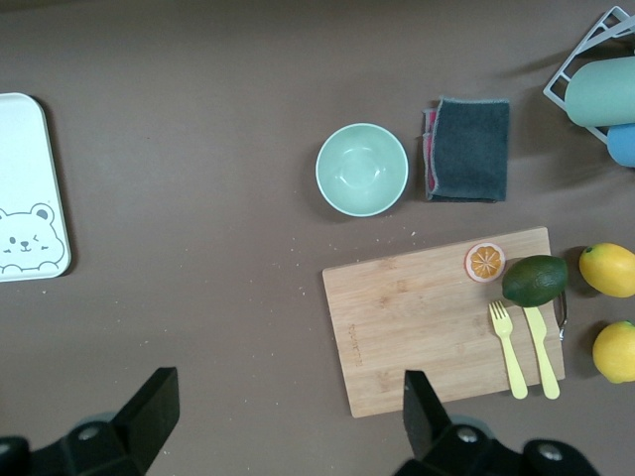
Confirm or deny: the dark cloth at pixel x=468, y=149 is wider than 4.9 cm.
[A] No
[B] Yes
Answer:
[B]
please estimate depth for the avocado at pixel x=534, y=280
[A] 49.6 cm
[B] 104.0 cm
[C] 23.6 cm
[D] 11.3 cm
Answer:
[A]
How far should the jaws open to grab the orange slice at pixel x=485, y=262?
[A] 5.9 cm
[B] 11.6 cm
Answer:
[A]
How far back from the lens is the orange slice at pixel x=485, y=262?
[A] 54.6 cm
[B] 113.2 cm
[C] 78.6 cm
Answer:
[A]
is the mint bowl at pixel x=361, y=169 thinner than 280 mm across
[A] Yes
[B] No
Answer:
[A]
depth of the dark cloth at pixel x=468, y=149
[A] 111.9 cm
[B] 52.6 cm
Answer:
[B]
